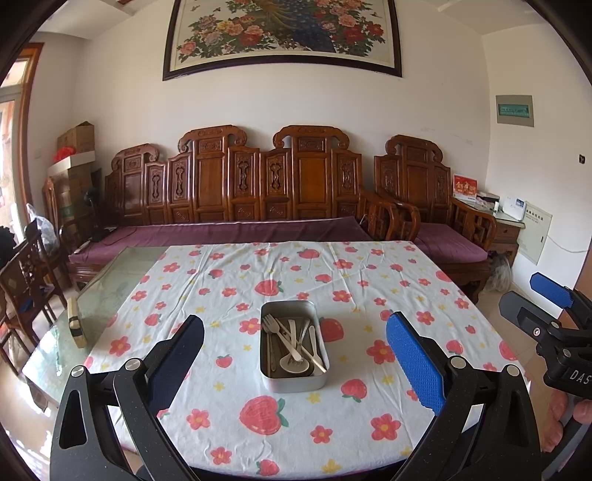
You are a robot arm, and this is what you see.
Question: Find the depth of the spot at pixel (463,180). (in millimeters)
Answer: Close to 1461 mm.

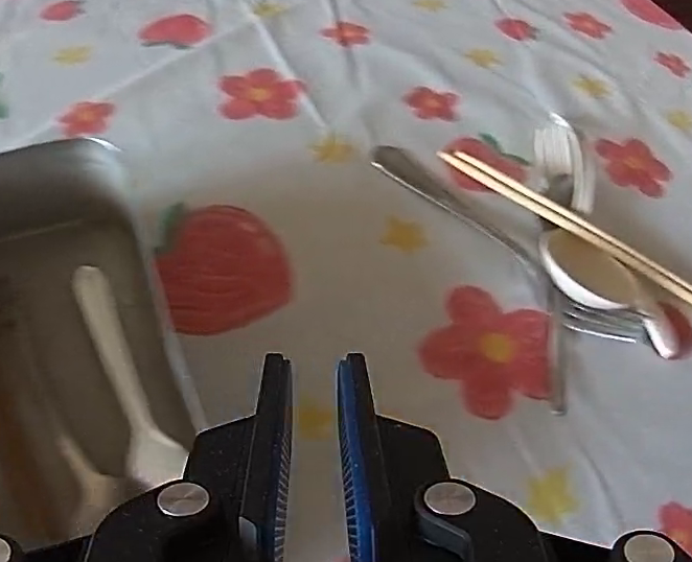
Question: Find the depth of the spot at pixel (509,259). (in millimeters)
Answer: Close to 324 mm.

